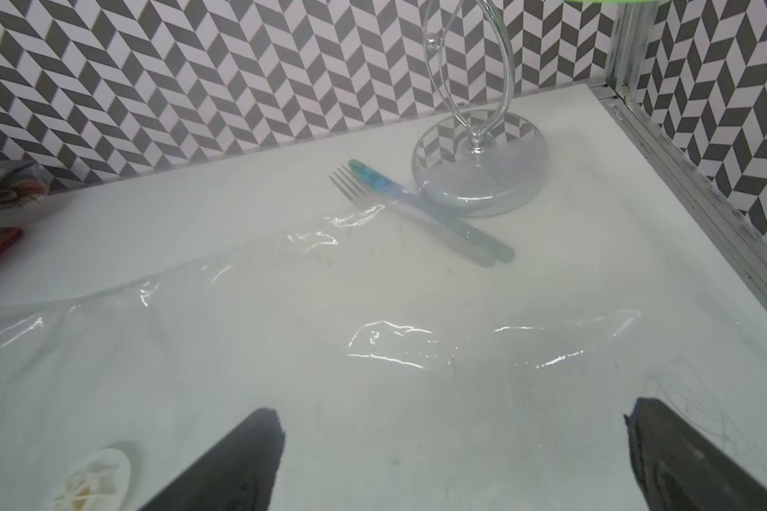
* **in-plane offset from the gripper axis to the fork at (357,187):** left 0.066 m, then down 0.072 m
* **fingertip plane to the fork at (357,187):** 0.305 m
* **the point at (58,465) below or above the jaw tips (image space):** below
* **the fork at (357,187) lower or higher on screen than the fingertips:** higher
